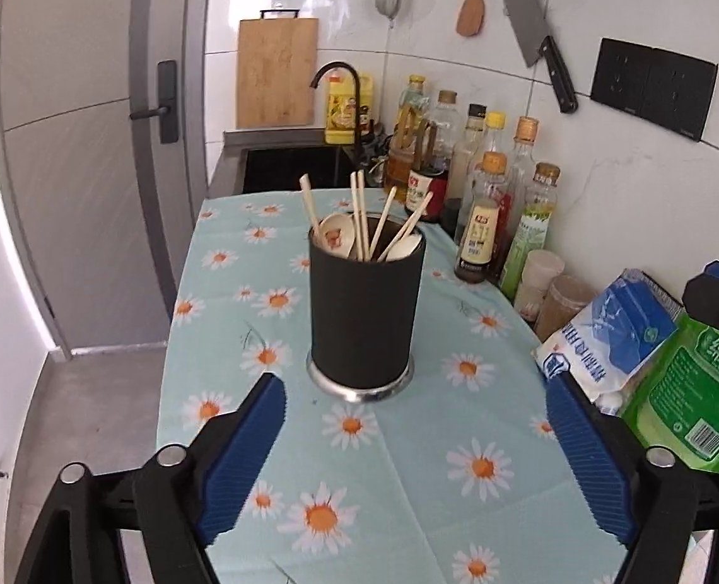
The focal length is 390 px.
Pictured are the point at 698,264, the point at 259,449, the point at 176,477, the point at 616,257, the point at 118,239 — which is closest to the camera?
the point at 176,477

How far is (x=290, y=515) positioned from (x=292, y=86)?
118.6 centimetres

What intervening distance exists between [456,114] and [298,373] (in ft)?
1.760

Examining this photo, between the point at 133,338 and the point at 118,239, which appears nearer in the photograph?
the point at 118,239

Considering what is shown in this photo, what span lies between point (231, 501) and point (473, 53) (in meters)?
0.805

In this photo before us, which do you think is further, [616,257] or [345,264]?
[616,257]

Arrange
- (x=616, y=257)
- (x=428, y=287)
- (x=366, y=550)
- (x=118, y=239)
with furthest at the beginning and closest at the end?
(x=118, y=239) > (x=428, y=287) > (x=616, y=257) > (x=366, y=550)

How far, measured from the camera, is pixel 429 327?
499 mm

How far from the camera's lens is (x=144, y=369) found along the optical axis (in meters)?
1.511

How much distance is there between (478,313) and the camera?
0.525 meters

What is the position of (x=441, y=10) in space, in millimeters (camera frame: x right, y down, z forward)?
(169, -664, 730)

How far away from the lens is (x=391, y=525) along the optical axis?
0.936 feet

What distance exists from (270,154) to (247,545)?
112.5 centimetres

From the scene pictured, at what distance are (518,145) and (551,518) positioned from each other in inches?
18.89

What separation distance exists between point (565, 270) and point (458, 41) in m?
0.551

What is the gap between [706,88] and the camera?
0.228 metres

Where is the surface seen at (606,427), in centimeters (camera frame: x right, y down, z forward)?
(5.6, 3.3, 7.4)

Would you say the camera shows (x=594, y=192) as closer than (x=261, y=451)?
No

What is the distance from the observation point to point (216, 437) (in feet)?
0.274

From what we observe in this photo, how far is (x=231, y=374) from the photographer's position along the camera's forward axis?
417 mm

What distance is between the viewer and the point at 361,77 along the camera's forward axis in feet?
3.687

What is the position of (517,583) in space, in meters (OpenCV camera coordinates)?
(0.115, 0.240, 0.231)

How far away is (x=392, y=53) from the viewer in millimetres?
1078
